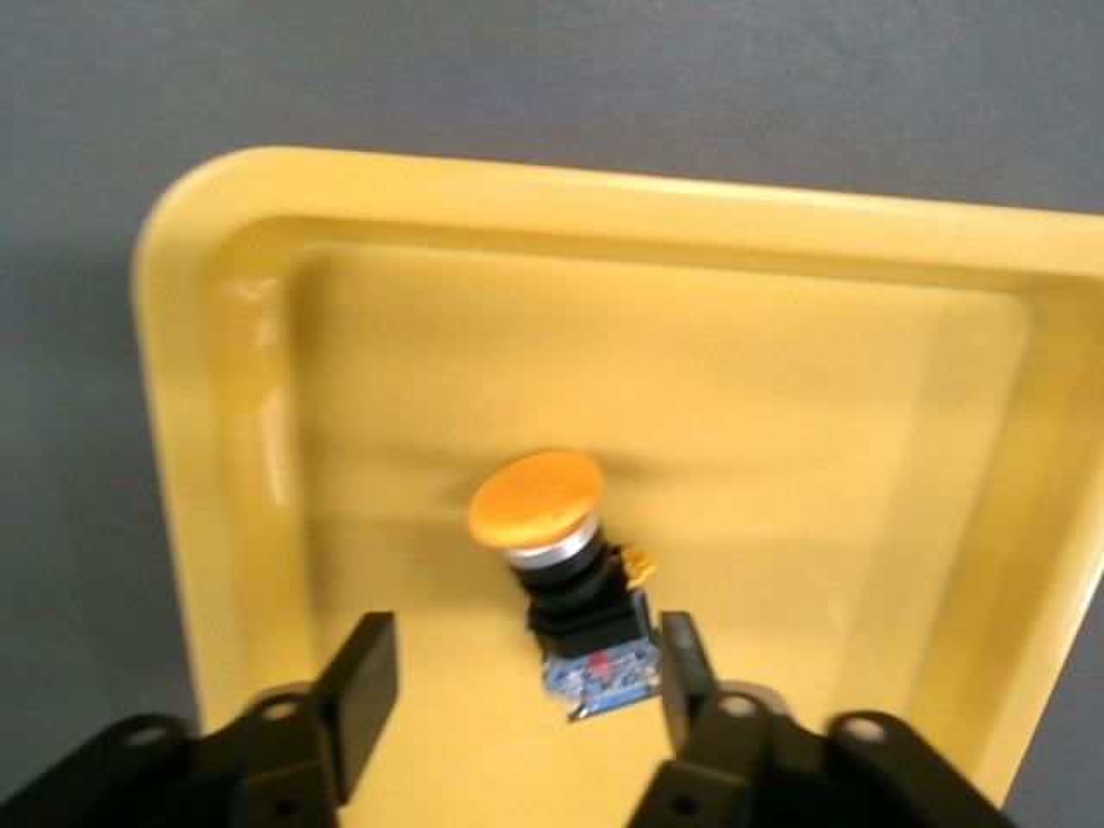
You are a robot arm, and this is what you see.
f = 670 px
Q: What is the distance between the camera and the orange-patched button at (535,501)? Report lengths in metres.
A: 0.186
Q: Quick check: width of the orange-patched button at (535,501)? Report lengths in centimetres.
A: 3.9
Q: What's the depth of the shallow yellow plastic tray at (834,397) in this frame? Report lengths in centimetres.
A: 20.4
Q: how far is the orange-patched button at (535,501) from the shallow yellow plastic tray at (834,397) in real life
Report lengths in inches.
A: 3.8
